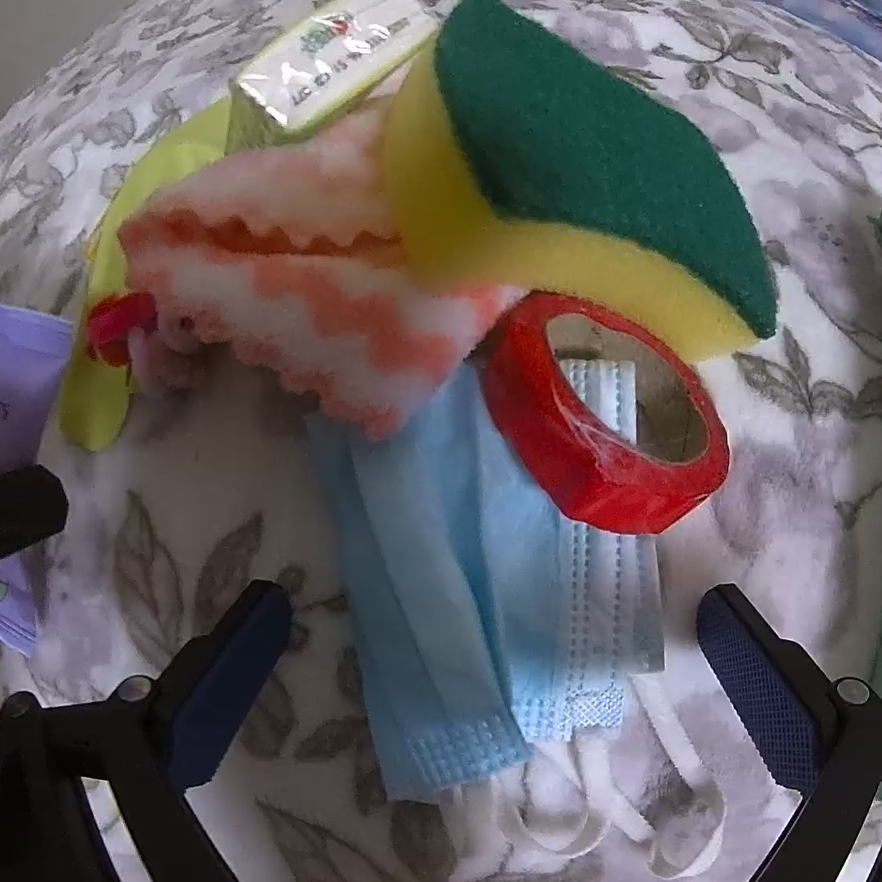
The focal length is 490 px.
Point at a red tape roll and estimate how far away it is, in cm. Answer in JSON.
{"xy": [602, 481], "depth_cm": 8.3}
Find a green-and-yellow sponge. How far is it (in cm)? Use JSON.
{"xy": [527, 167], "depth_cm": 6.5}
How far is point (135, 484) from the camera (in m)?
0.116
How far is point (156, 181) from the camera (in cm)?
12.2
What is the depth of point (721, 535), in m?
0.114
